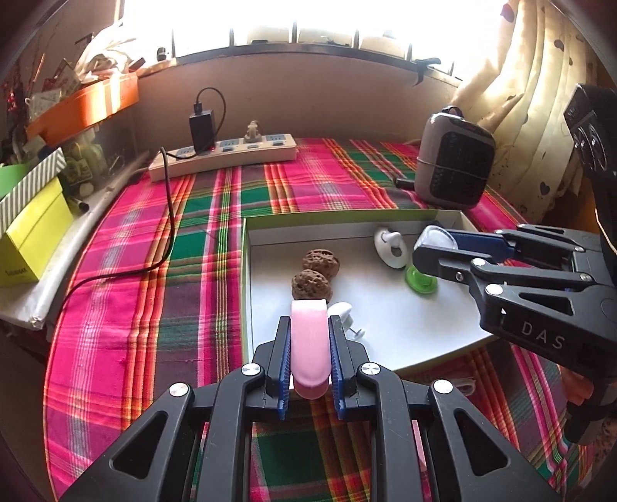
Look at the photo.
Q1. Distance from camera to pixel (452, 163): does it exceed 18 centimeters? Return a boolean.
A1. true

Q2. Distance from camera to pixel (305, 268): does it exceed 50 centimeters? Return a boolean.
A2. false

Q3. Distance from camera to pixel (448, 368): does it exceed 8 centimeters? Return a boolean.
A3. true

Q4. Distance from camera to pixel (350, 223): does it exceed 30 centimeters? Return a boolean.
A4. false

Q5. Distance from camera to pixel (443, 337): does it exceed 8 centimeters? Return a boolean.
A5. true

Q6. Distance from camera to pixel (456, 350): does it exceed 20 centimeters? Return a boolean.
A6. false

